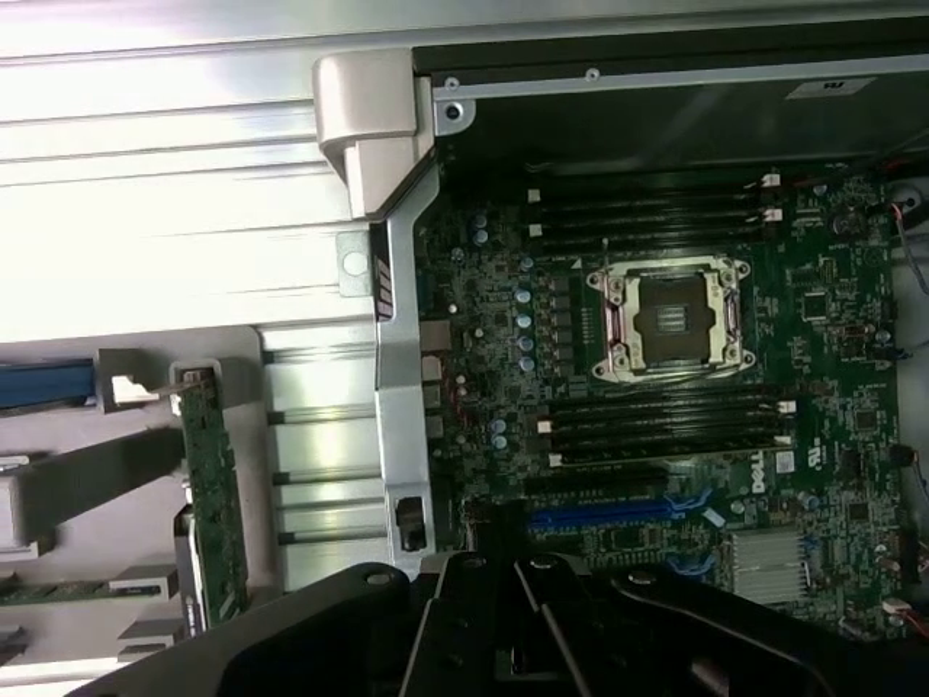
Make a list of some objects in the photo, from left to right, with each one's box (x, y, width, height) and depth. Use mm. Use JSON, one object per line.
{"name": "blue plastic part", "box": [0, 359, 96, 50], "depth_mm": 276}
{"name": "green circuit board", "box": [0, 581, 160, 26], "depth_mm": 355}
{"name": "green circuit board", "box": [177, 370, 71, 259], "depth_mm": 311}
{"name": "green circuit board", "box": [417, 177, 486, 460], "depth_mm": 359}
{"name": "blue plastic part", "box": [528, 489, 183, 40], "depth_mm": 352}
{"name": "blue plastic part", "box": [666, 555, 50, 23], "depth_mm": 352}
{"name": "silver heat sink", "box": [733, 527, 74, 79], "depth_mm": 356}

